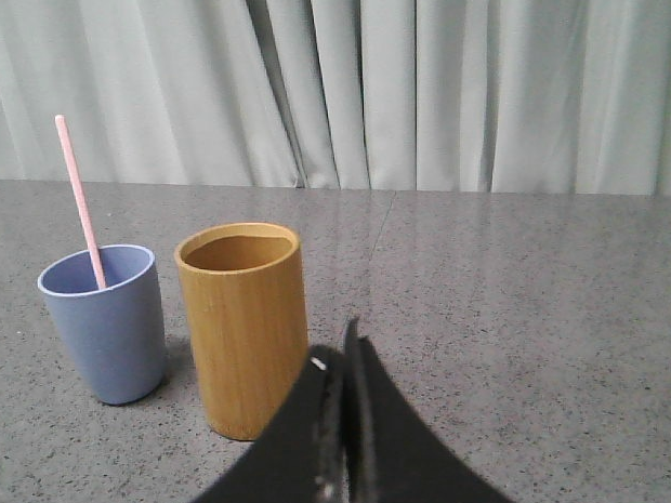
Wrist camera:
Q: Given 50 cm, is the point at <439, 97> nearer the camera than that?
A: no
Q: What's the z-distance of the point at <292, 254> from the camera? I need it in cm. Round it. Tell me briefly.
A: Somewhere near 34 cm.
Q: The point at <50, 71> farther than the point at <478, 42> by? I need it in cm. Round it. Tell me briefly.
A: Around 14 cm, I think.
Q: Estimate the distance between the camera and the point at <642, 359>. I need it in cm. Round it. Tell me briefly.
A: Around 43 cm.
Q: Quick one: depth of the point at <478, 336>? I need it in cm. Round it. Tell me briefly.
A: Maybe 46 cm.
